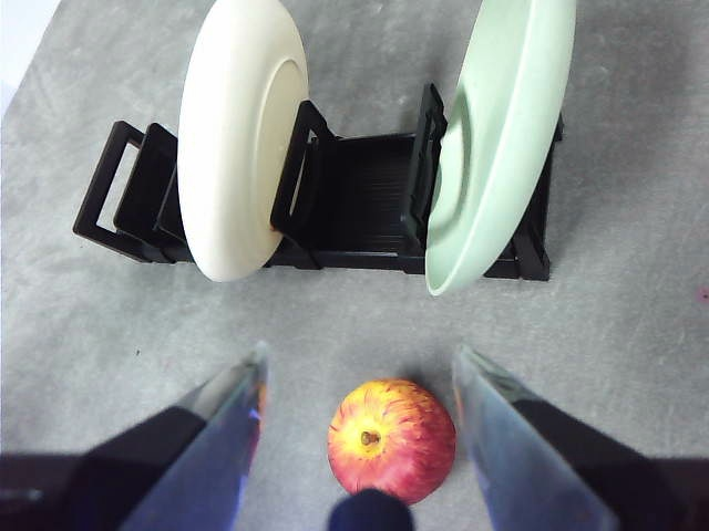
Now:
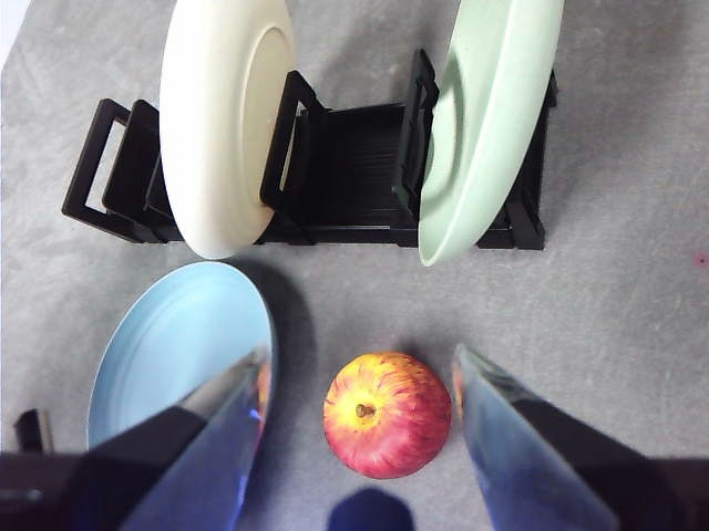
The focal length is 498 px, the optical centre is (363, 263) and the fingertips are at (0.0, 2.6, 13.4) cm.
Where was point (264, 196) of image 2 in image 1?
[274, 221]
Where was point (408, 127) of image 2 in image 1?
[417, 157]
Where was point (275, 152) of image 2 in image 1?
[286, 178]
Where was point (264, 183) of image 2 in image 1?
[274, 208]
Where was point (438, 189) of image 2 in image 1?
[446, 218]
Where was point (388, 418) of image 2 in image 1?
[393, 446]
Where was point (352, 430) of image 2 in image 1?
[357, 458]
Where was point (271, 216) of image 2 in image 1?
[280, 240]
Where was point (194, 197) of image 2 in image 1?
[207, 220]
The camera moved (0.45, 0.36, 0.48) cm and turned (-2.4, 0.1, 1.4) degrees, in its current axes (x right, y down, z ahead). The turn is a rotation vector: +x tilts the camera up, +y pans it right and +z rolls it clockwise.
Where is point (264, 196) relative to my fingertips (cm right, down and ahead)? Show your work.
Match in image 1: (274, 221)
Lens distortion: small
Corrected for the turn = (274, 221) rotated by (2.4, -0.1, -1.4) degrees = (271, 202)
Parallax in x = 271 - 264 = 7 px, too small to triangulate
Depth by eye ≈ 34.3 cm
Right of the camera = (x - centre x) * depth / focal length = (264 - 363) * 34.3 / 498 = -6.8 cm
Down from the camera = (y - centre y) * depth / focal length = (196 - 263) * 34.3 / 498 = -4.6 cm
From the fingertips = (right, down, depth) - fingertips = (-6.8, -4.6, 34.3) - (0.0, 2.6, 13.4) = (-6.8, -7.2, 20.9) cm
Between the fingers? no
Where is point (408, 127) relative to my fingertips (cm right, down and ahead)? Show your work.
Match in image 1: (417, 157)
Lens distortion: small
Corrected for the turn = (417, 157) rotated by (2.4, -0.1, -1.4) degrees = (414, 134)
Parallax in y = 134 - 127 = 7 px, too small to triangulate
Depth by eye ≈ 31.1 cm
Right of the camera = (x - centre x) * depth / focal length = (408 - 363) * 31.1 / 498 = 2.8 cm
Down from the camera = (y - centre y) * depth / focal length = (127 - 263) * 31.1 / 498 = -8.5 cm
From the fingertips = (right, down, depth) - fingertips = (2.8, -8.5, 31.1) - (0.0, 2.6, 13.4) = (2.8, -11.1, 17.7) cm
Between the fingers? no
